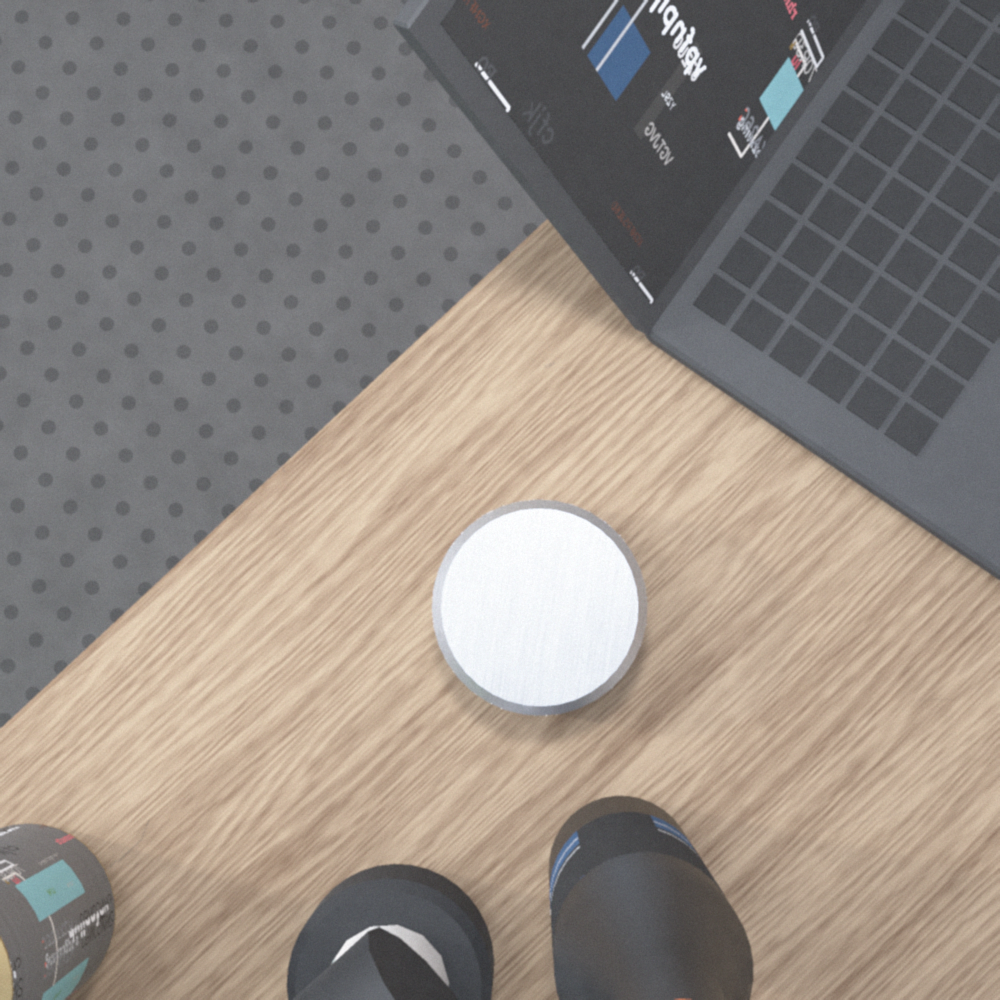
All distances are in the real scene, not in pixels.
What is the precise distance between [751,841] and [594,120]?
292 millimetres

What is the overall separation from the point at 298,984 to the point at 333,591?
15.5 centimetres

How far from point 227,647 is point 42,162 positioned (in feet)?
3.174

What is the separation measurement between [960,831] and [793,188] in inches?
10.79

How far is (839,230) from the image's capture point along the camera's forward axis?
517 millimetres

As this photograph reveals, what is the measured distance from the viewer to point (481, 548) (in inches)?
19.22

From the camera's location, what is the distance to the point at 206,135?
131.1cm

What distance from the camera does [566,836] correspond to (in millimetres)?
484

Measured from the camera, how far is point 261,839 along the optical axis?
0.516 m

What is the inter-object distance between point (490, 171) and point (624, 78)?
2.896 feet

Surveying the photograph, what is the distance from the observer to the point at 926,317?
513mm

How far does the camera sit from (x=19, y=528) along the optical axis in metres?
1.283

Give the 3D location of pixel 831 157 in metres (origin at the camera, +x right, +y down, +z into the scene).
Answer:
(0.139, -0.143, 0.519)

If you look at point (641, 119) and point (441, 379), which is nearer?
point (641, 119)

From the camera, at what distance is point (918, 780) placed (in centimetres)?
51.1

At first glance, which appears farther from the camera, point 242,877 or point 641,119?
point 242,877

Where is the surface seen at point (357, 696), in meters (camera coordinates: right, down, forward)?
(-0.060, 0.082, 0.520)

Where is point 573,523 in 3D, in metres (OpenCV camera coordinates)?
(0.029, 0.009, 0.488)

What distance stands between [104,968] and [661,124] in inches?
15.95

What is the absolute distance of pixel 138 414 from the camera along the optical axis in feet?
4.229
